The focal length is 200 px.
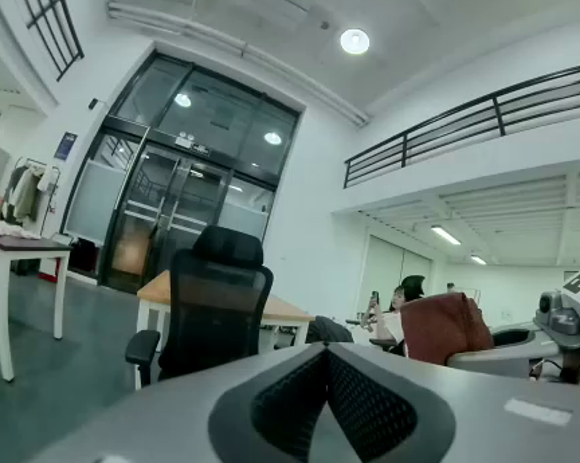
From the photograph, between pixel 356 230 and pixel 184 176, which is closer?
pixel 184 176

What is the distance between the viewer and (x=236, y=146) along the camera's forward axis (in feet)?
12.48

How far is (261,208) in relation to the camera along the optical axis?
392.2 cm

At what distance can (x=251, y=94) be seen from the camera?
3997mm

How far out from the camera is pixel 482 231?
10.383 ft

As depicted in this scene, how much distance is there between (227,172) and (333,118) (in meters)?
2.71

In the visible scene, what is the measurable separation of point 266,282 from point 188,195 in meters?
2.94

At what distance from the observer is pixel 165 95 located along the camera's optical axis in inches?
128.76

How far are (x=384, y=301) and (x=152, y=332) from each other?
516.1cm

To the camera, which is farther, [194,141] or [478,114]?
[194,141]

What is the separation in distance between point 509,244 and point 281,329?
5460mm

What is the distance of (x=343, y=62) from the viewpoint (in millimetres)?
3272

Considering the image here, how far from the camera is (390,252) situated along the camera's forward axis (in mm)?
4905

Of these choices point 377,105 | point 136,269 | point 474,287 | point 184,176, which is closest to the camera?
point 136,269

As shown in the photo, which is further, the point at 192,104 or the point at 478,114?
the point at 192,104

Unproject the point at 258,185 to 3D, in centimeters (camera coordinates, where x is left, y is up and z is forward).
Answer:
(61.5, 88.0, 394.5)

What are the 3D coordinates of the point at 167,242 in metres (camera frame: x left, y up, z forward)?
(2.014, -0.151, 3.178)

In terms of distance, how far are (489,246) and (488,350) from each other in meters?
6.00

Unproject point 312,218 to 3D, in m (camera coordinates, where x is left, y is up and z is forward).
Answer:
(-0.427, 0.266, 3.965)

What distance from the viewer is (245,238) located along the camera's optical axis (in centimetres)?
106.2

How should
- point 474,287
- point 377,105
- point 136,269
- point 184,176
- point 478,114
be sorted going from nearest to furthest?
point 478,114 < point 136,269 < point 184,176 < point 377,105 < point 474,287

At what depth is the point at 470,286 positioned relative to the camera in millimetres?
4699

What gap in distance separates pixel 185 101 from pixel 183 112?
253mm
